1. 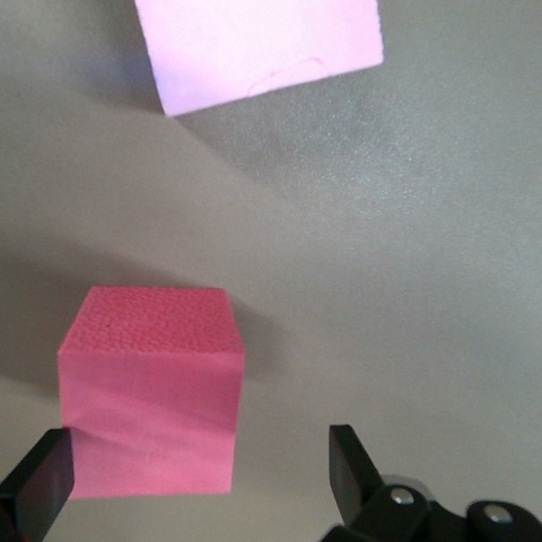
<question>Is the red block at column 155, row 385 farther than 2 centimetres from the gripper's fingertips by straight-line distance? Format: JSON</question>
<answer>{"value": true}</answer>
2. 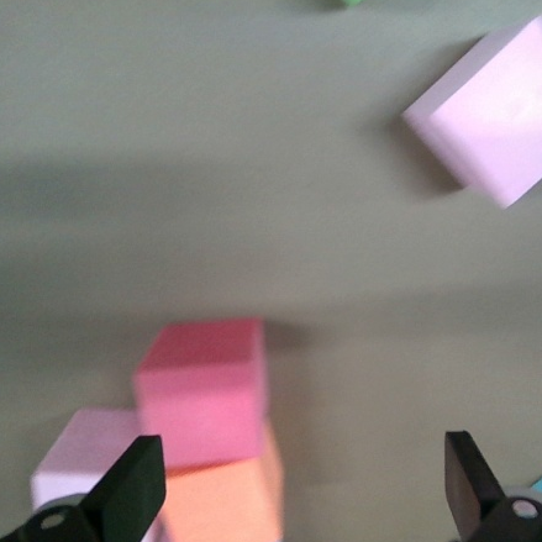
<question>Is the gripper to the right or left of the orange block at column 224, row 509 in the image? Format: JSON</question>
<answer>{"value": "right"}</answer>
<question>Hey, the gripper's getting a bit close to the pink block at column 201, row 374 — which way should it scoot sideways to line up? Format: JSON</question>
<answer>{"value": "left"}</answer>
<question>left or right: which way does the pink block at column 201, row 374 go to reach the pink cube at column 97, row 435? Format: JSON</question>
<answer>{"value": "left"}</answer>
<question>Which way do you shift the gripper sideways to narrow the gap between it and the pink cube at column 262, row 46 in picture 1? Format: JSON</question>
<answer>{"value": "right"}</answer>
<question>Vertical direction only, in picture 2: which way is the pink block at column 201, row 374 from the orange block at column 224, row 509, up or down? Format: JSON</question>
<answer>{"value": "up"}</answer>
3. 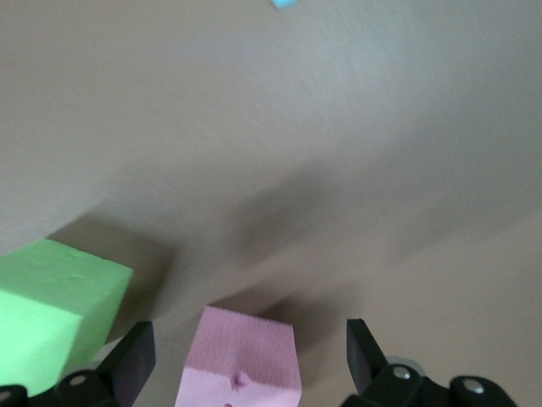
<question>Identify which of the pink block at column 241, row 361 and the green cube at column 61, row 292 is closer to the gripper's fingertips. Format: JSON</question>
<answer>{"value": "pink block"}</answer>
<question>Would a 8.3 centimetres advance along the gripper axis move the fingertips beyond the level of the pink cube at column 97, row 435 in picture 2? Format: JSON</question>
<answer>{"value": false}</answer>
